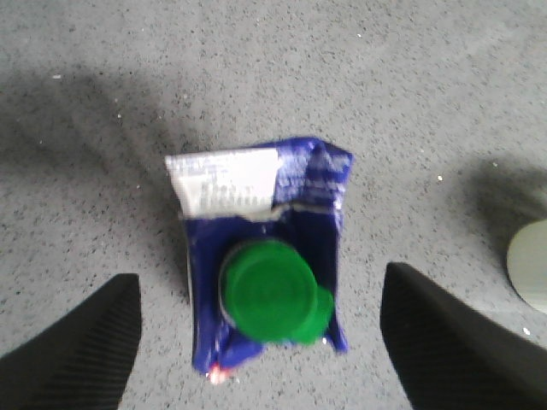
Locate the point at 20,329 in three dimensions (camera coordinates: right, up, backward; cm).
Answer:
(-18.5, -10.4, -30.7)

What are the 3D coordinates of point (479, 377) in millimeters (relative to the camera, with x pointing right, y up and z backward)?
(34, -32, -70)

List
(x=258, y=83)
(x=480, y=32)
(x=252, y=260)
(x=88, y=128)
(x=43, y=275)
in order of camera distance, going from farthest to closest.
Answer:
(x=480, y=32)
(x=258, y=83)
(x=88, y=128)
(x=43, y=275)
(x=252, y=260)

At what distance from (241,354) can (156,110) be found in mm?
253

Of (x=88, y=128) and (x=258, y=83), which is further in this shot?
(x=258, y=83)

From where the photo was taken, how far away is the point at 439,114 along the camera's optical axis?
0.39m

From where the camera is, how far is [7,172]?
33.0 centimetres

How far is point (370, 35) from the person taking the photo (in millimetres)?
402

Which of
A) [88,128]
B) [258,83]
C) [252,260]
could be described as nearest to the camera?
[252,260]

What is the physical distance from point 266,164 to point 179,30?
280mm

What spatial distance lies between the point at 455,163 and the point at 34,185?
35.7cm

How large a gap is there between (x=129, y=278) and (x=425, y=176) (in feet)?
1.06

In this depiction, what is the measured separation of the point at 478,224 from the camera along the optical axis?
14.61 inches

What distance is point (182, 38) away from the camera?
37.6 cm

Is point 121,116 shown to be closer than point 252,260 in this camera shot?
No

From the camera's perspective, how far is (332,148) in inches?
5.83

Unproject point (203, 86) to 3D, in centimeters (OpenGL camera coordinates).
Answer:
(-6.2, 8.7, -36.8)

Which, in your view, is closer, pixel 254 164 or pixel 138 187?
pixel 254 164

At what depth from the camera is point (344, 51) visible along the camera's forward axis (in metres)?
0.39

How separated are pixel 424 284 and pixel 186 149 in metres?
0.28

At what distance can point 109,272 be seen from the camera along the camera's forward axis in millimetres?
323

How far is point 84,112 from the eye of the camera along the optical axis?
13.72 inches

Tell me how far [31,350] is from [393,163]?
0.34 m
